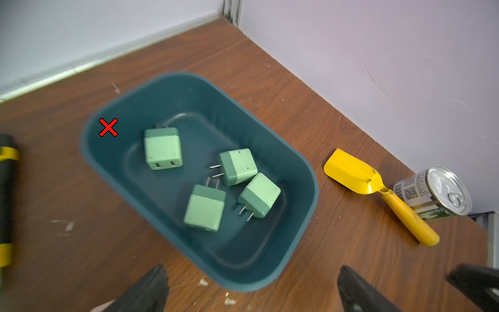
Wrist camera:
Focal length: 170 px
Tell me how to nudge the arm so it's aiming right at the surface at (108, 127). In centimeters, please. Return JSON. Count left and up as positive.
{"left_cm": 15.7, "up_cm": 4.0}
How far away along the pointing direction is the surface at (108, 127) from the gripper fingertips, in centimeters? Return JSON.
{"estimate_cm": 13.1}
